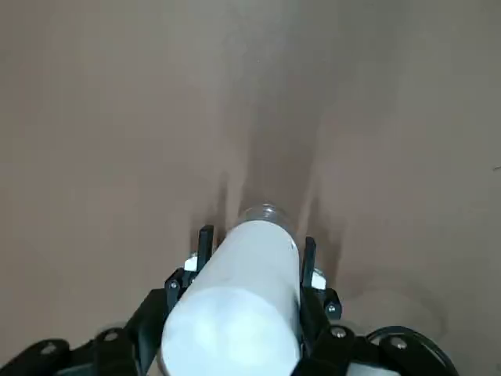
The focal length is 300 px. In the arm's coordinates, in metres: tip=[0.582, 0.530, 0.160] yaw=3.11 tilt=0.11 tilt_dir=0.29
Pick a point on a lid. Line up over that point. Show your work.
Lid: at (234, 306)
Where the gripper would land: (234, 295)
Gap right in the image ≈ 0.007 m
Gap up in the image ≈ 0.015 m (as if seen from straight overhead; perspective puts the point's pixel below the landing spot)
Image right, in the arm's axes = (cos(yaw), sin(yaw)) = (cos(3.11), sin(3.11)) = (-1.000, 0.032)
Image up, in the arm's axes = (-sin(yaw), cos(yaw)) = (-0.032, -1.000)
Move = gap right × image right + gap up × image up = 0.007 × (-1.000, 0.032) + 0.015 × (-0.032, -1.000) = (-0.007, -0.015) m
Target = tip + move = (0.582, 0.530) + (-0.007, -0.015) = (0.575, 0.515) m
Length of the move = √((-0.007)² + (-0.015)²) = 0.017 m
Lined up to begin with (within 0.02 m)? 0.017 < 0.02, so yes
